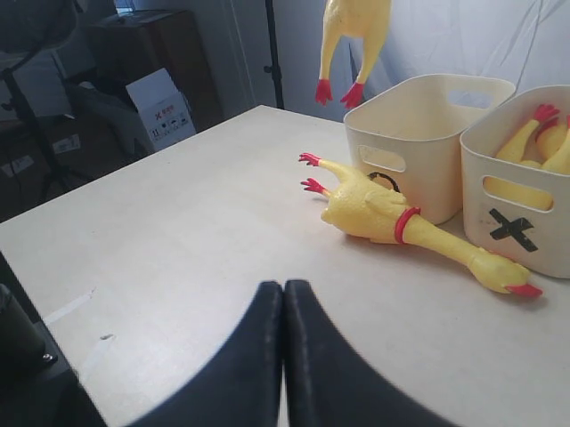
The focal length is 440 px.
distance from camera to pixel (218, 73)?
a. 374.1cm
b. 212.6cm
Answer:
b
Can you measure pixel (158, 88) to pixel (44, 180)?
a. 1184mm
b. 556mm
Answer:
b
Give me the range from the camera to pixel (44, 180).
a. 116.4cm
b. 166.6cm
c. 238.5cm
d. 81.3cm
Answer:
b
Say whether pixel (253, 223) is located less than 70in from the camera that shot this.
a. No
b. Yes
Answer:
b
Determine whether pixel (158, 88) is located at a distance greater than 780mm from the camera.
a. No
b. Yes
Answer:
b
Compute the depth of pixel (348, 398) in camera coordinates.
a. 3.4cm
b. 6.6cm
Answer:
b
